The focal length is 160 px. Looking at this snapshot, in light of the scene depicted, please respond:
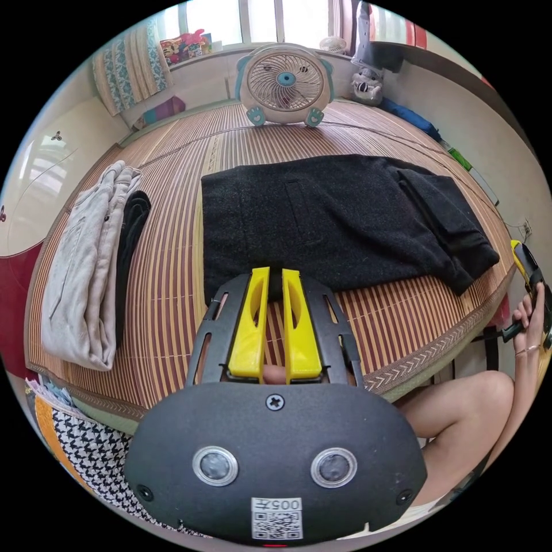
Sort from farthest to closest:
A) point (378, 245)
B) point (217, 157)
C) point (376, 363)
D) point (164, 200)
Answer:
point (217, 157), point (164, 200), point (378, 245), point (376, 363)

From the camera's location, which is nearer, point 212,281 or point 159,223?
point 212,281

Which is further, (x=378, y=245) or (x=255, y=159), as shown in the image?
(x=255, y=159)

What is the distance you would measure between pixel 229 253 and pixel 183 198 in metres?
0.192

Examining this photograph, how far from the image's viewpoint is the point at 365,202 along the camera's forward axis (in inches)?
9.93

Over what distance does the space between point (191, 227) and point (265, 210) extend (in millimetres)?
133

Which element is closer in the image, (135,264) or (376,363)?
(376,363)

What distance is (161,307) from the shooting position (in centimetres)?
20.0

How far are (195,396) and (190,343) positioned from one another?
16.9 cm

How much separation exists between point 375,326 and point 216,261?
238mm

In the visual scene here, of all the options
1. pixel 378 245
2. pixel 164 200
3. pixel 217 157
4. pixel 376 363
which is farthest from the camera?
pixel 217 157

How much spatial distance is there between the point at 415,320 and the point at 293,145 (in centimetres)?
48.9

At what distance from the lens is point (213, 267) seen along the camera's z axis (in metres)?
0.217

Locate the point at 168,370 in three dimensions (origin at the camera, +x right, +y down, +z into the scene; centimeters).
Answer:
(-14.9, 12.2, 16.9)

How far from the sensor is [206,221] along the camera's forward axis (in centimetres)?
24.3

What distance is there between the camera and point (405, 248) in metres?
0.206

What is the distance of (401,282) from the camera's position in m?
0.210

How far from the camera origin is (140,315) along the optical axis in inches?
7.69

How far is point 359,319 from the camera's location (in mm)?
195

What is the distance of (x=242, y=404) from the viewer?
4.6cm

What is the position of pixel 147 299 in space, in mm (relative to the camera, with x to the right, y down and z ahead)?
(-205, 29, 204)

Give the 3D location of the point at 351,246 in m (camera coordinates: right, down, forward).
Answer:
(0.110, -0.052, 0.228)

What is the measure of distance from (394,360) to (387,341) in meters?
0.035
